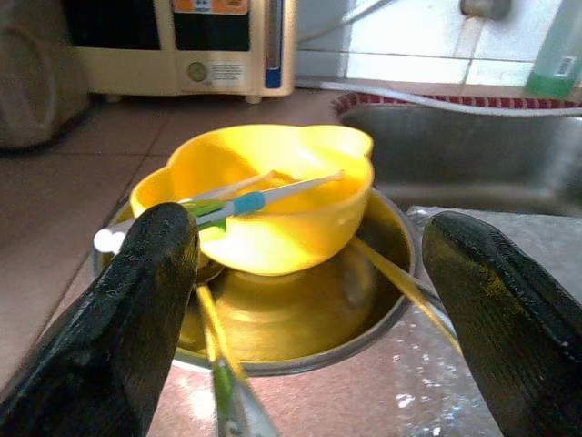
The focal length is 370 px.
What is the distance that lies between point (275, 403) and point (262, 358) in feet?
0.059

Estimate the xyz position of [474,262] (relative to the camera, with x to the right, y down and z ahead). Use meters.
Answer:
(0.039, 0.010, 0.080)

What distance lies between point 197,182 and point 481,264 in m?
0.169

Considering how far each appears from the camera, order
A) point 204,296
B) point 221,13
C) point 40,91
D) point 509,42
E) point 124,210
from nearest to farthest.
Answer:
point 204,296
point 124,210
point 40,91
point 221,13
point 509,42

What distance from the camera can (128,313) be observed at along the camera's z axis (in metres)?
0.062

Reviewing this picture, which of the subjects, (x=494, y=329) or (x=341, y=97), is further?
(x=341, y=97)

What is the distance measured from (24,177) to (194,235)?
0.246 metres

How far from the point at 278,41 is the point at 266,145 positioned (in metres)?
0.172

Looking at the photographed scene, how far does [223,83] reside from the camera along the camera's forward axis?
36.6 cm

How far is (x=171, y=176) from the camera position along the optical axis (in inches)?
7.38

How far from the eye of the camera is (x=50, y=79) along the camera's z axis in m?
0.286

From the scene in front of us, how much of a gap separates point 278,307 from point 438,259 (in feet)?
0.326

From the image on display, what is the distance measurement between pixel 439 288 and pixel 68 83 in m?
0.340

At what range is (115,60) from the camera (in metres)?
0.341

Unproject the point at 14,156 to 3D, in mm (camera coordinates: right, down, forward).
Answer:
(-221, -48, 289)

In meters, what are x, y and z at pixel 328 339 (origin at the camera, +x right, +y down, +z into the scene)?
(0.015, 0.053, 0.159)

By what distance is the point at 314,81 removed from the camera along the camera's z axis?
1.546ft

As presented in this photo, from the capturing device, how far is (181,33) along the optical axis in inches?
13.15

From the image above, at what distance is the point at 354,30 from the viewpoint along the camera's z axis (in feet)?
1.632

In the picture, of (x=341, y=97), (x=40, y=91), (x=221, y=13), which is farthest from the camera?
(x=341, y=97)

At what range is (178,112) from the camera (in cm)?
37.8

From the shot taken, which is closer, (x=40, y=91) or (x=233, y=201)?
(x=233, y=201)

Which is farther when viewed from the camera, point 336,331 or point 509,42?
point 509,42
